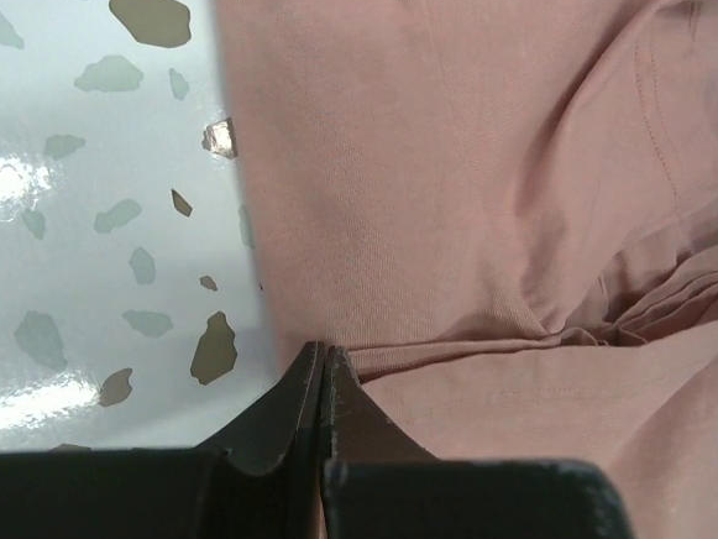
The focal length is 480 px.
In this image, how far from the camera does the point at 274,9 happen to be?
0.134 metres

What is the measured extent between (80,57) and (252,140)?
0.050 m

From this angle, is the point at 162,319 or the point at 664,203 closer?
the point at 162,319

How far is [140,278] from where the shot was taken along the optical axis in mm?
147

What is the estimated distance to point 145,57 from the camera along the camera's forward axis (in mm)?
135

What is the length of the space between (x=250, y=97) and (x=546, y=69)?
104 millimetres

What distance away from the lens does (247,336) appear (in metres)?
0.163

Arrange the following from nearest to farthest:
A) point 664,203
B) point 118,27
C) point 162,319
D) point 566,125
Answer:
1. point 118,27
2. point 162,319
3. point 566,125
4. point 664,203

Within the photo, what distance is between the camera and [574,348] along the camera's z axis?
7.17 inches

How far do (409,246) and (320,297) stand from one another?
0.107 feet

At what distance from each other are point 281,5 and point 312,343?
0.096 meters

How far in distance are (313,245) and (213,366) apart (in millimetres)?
54

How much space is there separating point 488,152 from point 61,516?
16.2 cm

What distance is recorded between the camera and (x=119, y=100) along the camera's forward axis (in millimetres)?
135

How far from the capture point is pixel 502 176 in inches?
6.81

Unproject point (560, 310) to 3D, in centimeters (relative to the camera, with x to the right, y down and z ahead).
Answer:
(7.4, 1.5, 17.7)

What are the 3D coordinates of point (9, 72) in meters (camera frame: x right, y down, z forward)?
(-0.092, -0.052, 0.125)

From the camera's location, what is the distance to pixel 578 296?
181mm

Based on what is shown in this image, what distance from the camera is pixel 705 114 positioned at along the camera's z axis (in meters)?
0.203

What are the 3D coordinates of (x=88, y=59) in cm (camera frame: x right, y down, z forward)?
(-7.4, -5.8, 13.0)

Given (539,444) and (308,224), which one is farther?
(539,444)

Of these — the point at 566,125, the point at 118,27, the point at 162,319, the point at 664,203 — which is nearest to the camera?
the point at 118,27

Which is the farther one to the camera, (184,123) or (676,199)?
(676,199)
